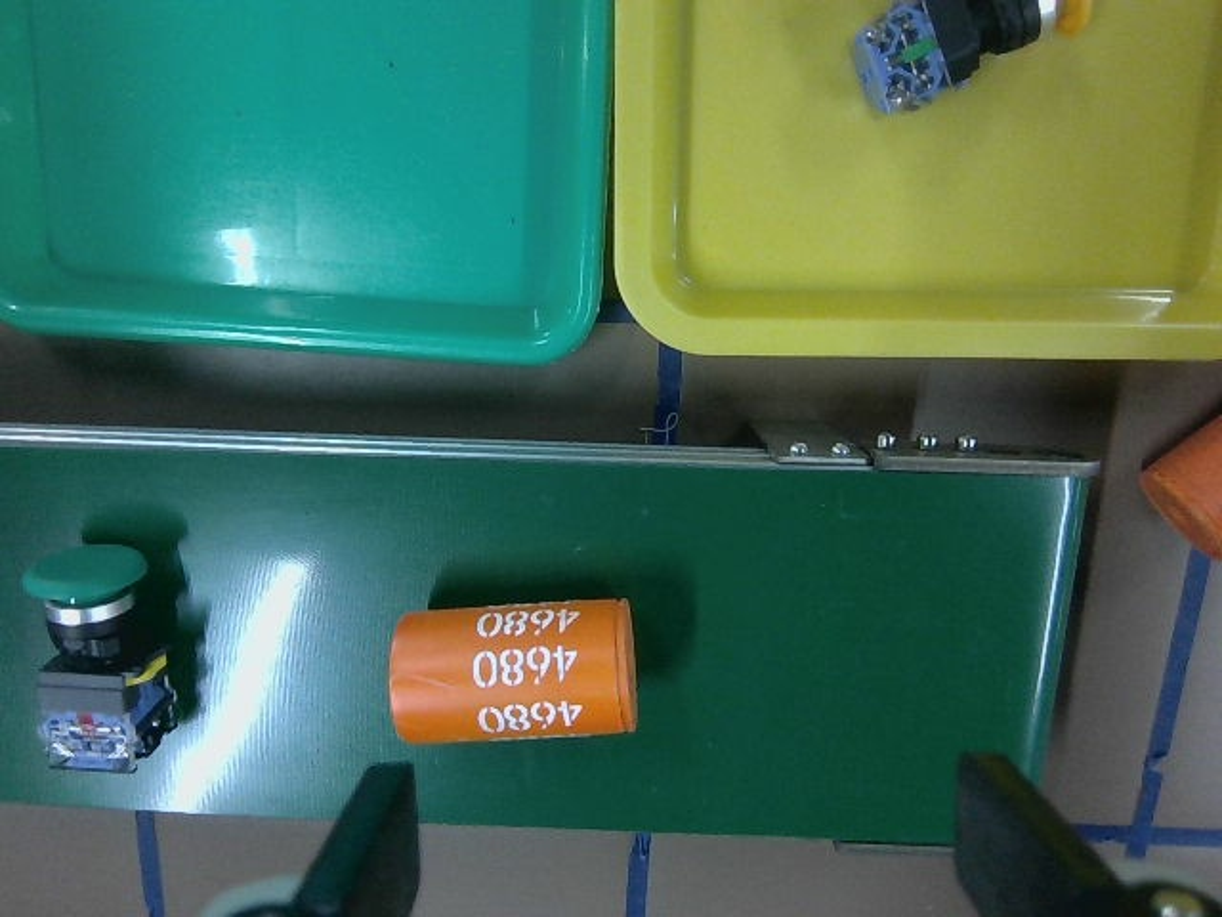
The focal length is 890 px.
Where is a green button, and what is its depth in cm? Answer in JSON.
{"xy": [86, 574], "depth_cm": 31.4}
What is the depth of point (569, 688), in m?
0.290
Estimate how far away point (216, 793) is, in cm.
35.0
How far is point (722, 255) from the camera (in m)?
0.358
